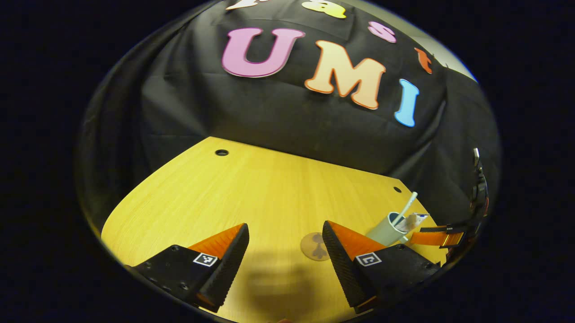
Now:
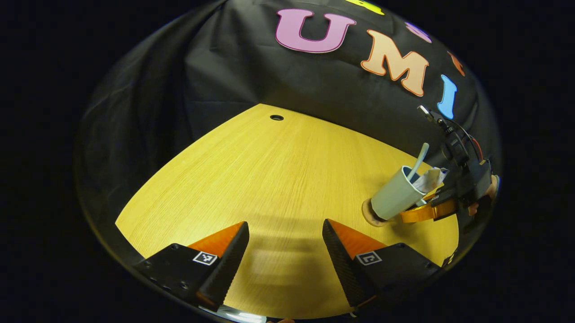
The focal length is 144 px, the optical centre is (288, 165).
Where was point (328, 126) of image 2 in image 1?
[275, 155]
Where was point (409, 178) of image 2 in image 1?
moved
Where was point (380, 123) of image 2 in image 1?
[332, 145]
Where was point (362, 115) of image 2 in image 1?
[311, 140]
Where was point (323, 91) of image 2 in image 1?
[267, 119]
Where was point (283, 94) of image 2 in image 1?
[229, 125]
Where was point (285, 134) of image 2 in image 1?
[224, 169]
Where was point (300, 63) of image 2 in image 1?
[243, 91]
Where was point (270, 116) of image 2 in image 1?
[215, 152]
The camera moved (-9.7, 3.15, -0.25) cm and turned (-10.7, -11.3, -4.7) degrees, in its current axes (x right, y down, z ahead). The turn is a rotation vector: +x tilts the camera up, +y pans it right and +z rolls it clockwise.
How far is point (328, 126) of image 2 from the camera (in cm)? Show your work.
In image 1: (275, 155)
Lens distortion: too large to triangulate
Estimated depth ~ 56.8 cm
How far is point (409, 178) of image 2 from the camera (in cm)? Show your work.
In image 1: it moved, so can't triangulate
Estimated depth ~ 19.9 cm
